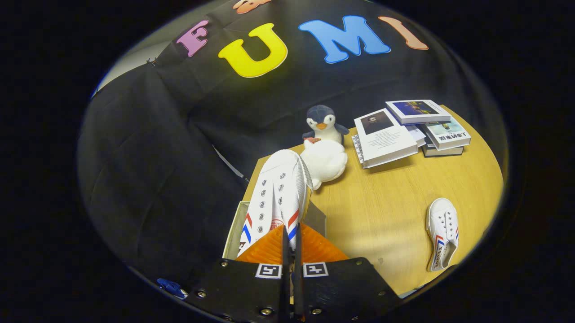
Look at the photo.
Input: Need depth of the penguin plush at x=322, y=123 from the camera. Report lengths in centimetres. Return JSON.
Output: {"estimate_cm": 48.5}
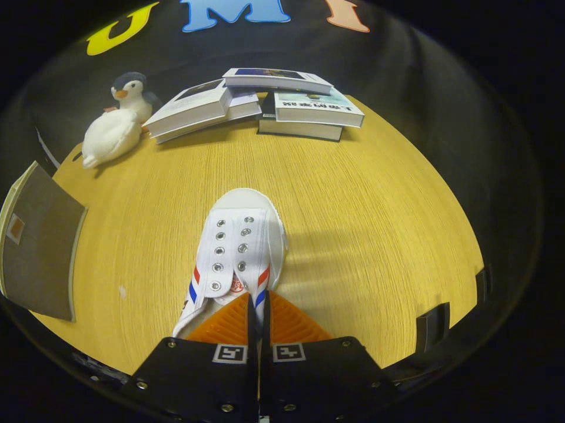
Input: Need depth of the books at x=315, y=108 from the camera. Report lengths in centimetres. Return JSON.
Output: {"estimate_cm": 29.4}
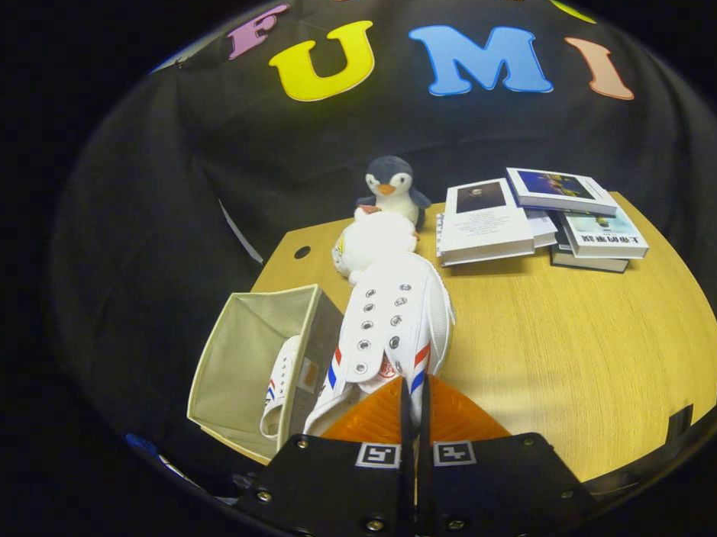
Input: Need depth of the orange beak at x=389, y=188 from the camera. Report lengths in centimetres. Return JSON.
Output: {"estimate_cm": 52.2}
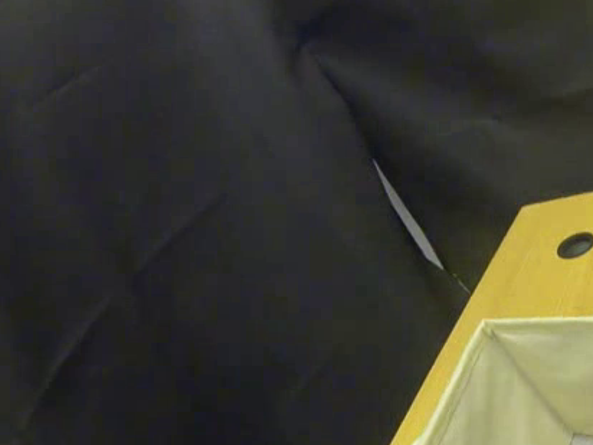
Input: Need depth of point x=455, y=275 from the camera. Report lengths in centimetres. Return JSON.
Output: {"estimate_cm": 110.1}
